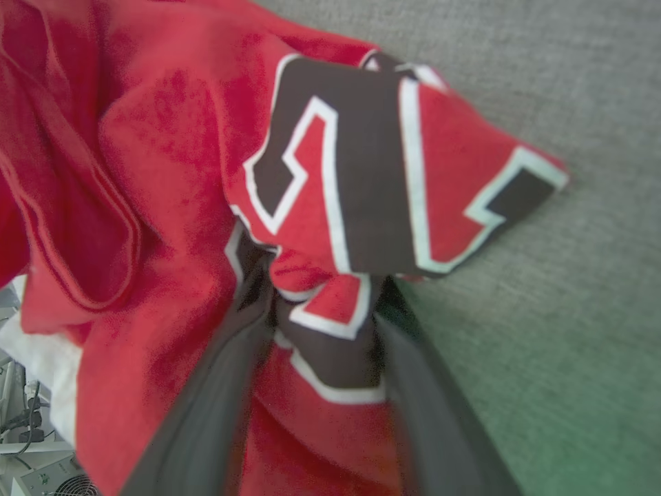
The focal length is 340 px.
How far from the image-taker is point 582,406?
0.07 metres

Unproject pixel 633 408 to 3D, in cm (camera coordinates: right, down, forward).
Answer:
(6.0, 3.2, 6.6)

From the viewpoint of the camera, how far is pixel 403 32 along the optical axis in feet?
0.26

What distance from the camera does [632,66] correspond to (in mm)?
63

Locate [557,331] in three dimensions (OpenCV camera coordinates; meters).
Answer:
(0.047, 0.017, 0.071)

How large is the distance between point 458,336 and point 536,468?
0.03 meters

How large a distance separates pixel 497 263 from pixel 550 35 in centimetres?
4.8

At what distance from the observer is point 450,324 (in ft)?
0.27

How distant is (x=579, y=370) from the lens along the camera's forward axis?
2.76 inches

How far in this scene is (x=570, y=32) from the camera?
0.07 metres

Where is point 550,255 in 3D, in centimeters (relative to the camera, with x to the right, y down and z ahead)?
(4.6, 0.1, 7.1)

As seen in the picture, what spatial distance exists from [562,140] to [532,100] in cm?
1.0

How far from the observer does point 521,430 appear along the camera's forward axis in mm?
76

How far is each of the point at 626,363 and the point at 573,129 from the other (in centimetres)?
4.8

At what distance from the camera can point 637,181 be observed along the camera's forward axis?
0.06m

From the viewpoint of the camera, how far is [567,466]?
7.3 cm

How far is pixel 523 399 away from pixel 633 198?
4.7cm
